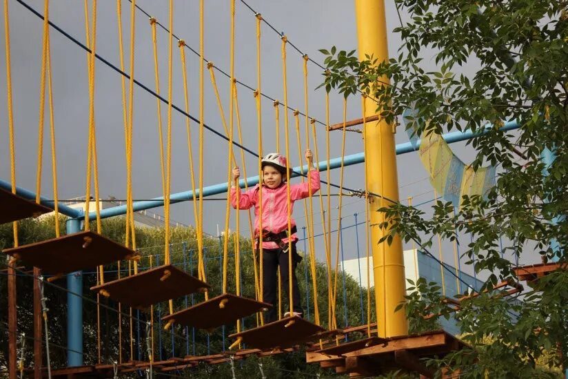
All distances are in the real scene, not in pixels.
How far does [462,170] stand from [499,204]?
525cm

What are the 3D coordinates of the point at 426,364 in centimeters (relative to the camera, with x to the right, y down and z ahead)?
(101, 125, 1228)

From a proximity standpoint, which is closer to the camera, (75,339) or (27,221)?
(75,339)

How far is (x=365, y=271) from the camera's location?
44277 millimetres

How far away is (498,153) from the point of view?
12454 mm

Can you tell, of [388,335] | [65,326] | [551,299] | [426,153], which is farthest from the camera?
[65,326]

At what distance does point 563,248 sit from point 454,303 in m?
0.95

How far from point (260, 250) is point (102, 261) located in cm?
414

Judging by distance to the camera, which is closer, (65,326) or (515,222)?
(515,222)

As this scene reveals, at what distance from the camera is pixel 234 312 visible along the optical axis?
37.6 feet

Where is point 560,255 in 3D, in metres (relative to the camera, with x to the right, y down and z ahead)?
(1.96, 0.47, 12.24)

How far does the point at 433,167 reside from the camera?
16998 millimetres

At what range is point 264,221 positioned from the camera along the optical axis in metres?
14.9

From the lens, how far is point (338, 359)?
47.3ft

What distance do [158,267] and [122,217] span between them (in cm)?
2431

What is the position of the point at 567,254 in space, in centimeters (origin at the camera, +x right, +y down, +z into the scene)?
(196, 45, 1192)

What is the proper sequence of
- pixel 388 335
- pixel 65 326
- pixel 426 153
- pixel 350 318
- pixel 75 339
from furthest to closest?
pixel 350 318
pixel 65 326
pixel 75 339
pixel 426 153
pixel 388 335

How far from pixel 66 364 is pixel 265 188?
1227cm

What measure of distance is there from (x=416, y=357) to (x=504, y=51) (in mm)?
2574

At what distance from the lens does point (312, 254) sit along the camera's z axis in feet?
44.2

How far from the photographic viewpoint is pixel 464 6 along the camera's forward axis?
1191 centimetres

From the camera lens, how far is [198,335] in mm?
30295

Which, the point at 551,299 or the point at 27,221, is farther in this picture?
the point at 27,221
